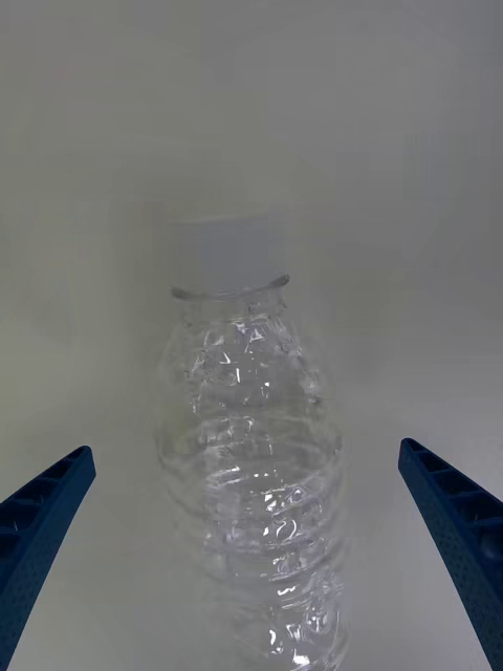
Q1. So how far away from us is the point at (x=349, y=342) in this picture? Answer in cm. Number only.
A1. 15.0

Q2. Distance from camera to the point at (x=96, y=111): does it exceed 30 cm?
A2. nope

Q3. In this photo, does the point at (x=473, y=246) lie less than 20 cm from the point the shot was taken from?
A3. yep

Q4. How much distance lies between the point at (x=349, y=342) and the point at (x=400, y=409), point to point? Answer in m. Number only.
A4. 0.034

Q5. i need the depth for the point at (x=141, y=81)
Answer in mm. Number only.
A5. 127

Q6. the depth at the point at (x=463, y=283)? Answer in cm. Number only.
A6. 13.7

